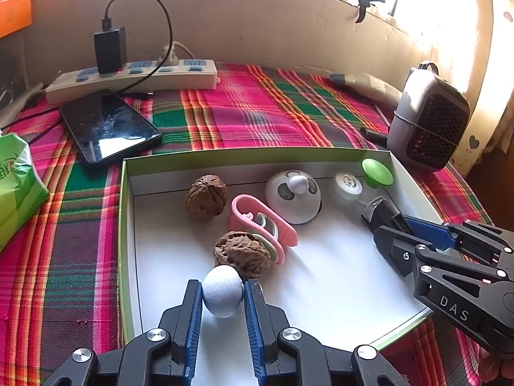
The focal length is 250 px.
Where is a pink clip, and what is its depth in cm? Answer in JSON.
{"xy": [245, 207], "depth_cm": 15.7}
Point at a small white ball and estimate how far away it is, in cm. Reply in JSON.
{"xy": [223, 283], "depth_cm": 11.3}
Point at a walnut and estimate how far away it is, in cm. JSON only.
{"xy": [205, 202], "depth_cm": 14.6}
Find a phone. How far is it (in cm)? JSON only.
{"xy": [107, 131], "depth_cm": 20.8}
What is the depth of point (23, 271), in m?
0.13
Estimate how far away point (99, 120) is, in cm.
22.0
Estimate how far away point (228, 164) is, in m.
0.17
